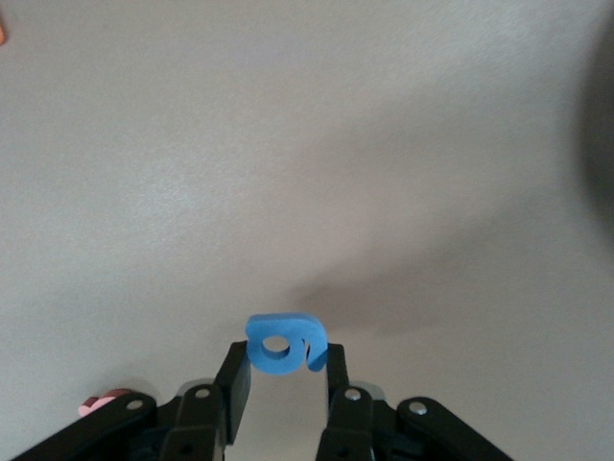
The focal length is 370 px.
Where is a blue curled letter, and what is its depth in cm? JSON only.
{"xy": [299, 328], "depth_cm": 14.5}
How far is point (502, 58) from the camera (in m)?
0.165
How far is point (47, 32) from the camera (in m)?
0.177
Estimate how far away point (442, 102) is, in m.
0.170
